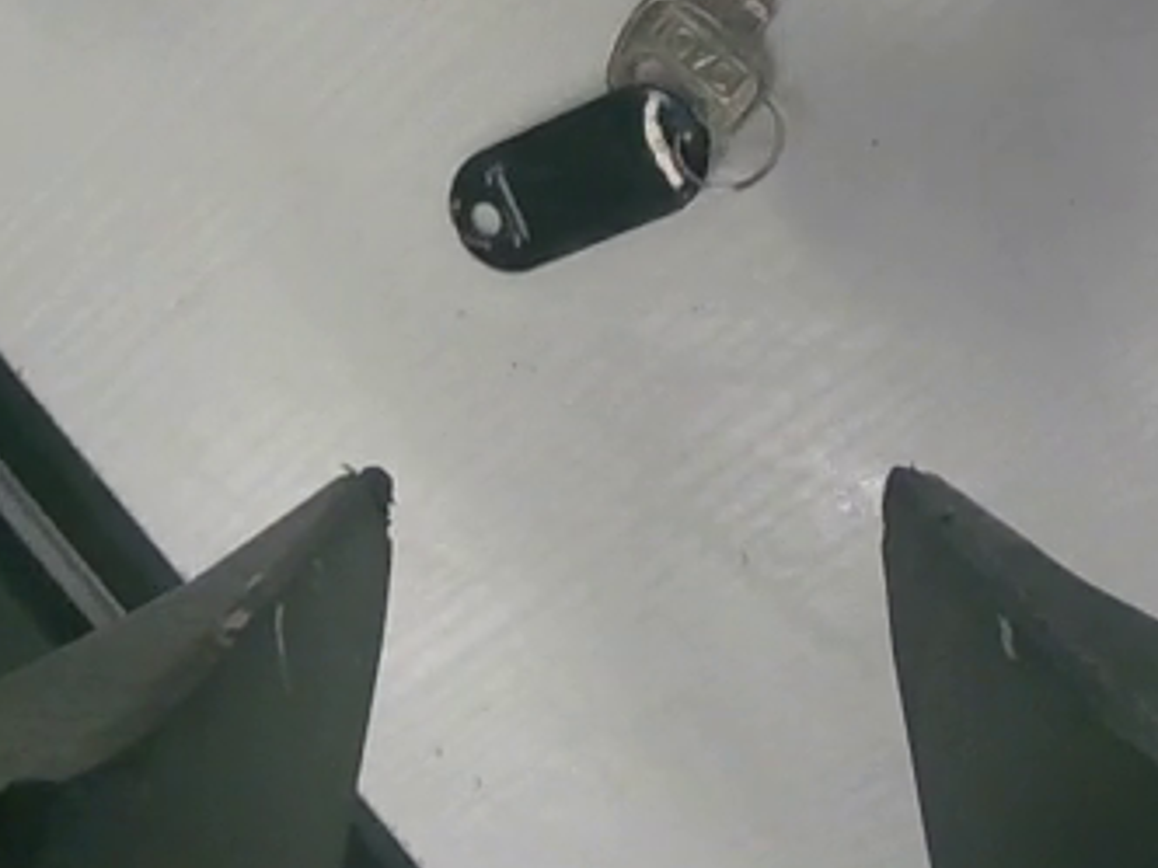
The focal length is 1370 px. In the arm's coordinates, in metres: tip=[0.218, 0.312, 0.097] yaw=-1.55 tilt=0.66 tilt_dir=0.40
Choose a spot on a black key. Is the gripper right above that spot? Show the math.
Black key: at (615, 162)
Spot straight below the gripper: (777, 316)
Gap right in the picture ~ -0.025 m
Gap up in the picture ~ 0.026 m
Picture right, in the arm's axes = (cos(yaw), sin(yaw)) = (cos(-1.55), sin(-1.55)) = (0.021, -1.000)
Picture up, in the arm's axes = (-sin(yaw), cos(yaw)) = (1.000, 0.021)
Move = gap right * picture right + gap up * picture up = -0.025 * (0.021, -1.000) + 0.026 * (1.000, 0.021) = (0.025, 0.026) m
New position = tip + move = (0.218, 0.312) + (0.025, 0.026) = (0.243, 0.338) m
Length of the move = sqrt(0.025**2 + 0.026**2) = 0.036 m
Lined up (within 0.02 m)? 0.036 >= 0.02, so no
